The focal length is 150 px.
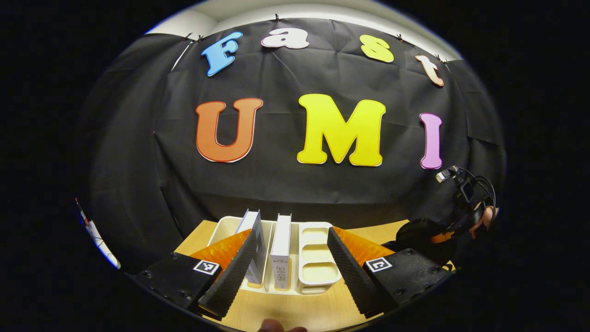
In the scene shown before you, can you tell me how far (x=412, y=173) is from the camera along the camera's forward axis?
0.479 meters

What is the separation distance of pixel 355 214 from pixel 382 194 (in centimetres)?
14.9

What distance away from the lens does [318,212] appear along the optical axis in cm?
55.6

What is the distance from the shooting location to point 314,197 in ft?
1.776

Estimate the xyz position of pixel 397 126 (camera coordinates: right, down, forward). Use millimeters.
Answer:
(408, -189, 455)

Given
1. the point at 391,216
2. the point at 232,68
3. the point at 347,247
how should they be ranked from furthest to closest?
1. the point at 391,216
2. the point at 232,68
3. the point at 347,247

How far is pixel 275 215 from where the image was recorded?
22.41 inches

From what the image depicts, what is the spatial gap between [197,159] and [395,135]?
2.710 ft

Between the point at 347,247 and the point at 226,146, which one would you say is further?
the point at 226,146

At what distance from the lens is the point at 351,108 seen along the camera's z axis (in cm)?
46.5

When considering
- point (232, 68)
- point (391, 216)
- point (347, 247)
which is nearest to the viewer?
point (347, 247)

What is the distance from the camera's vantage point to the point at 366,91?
0.447m

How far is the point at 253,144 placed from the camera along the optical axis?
20.09 inches

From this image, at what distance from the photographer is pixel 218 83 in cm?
45.5

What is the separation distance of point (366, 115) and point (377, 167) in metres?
0.227

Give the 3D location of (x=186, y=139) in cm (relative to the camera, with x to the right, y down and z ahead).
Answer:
(-47.5, -14.0, 50.5)

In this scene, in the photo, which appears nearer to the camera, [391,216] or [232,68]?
[232,68]

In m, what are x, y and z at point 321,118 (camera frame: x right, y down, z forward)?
(0.092, -0.195, 0.480)

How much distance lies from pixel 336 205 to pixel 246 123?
500 mm

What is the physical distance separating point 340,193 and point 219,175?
1.597 ft

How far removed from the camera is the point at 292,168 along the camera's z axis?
523 millimetres

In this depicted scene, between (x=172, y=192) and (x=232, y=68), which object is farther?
(x=172, y=192)

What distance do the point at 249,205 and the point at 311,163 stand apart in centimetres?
31.8
